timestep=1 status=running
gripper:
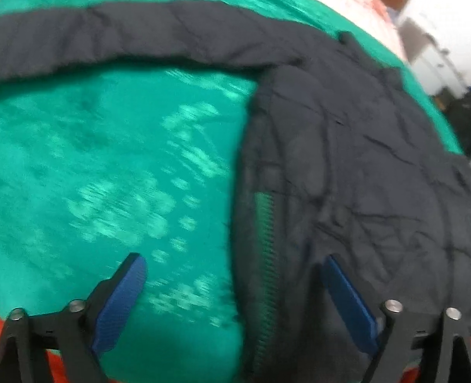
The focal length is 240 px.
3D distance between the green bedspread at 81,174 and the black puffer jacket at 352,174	0.22 metres
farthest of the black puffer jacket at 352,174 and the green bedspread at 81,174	The black puffer jacket
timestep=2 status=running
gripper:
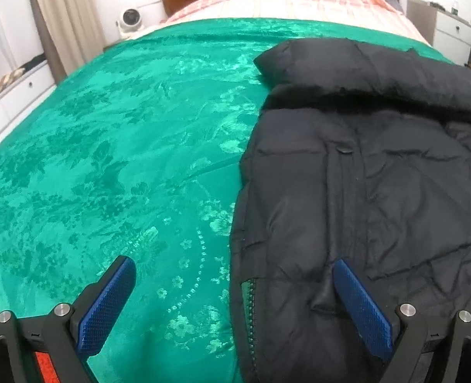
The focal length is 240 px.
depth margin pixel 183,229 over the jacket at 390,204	0.05 metres
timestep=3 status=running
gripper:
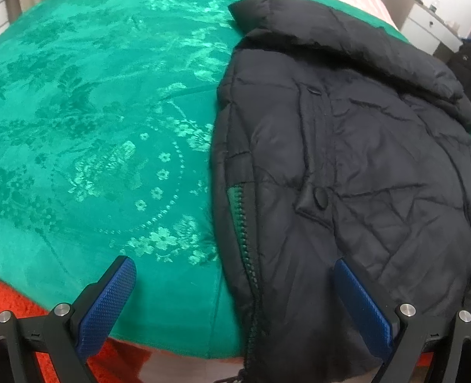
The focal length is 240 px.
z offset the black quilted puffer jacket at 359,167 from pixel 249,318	0.04 metres
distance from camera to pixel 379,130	0.17 metres
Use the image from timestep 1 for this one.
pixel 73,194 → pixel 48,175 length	0.03 metres
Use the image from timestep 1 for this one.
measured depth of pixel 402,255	0.17 metres
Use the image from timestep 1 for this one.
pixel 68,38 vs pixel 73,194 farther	Pixel 68,38
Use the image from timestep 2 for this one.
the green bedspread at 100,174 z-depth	0.24 metres
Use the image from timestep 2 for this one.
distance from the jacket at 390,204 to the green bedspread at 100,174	0.27 metres
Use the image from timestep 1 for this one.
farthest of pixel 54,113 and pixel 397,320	Pixel 54,113
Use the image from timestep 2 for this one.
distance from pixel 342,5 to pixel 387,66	1.39 metres
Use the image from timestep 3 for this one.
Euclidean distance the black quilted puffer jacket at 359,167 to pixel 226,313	0.13 metres
